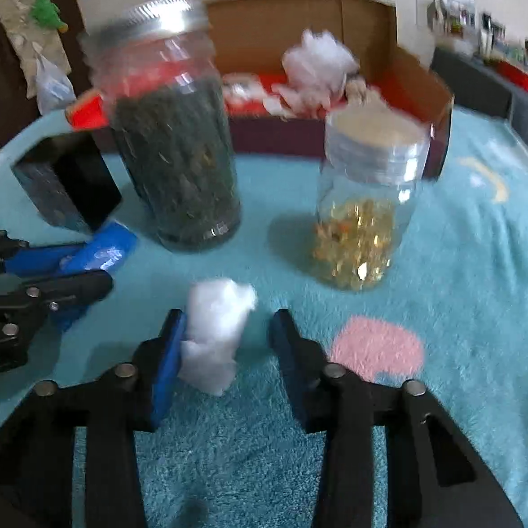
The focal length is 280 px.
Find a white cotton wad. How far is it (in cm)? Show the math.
Position in the image: (218, 308)
Endpoints: (186, 327), (239, 342)
Size in the image = sqrt((239 - 186)**2 + (342 - 327)**2) = 55 px
Actual size ~ 2.2 cm
Depth = focal length * actual size / size in the image = 280 * 2.2 / 55 = 11.2 cm
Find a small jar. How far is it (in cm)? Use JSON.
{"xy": [158, 81], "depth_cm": 9.0}
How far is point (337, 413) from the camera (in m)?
0.057
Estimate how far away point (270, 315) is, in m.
0.127
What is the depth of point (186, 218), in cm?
14.2
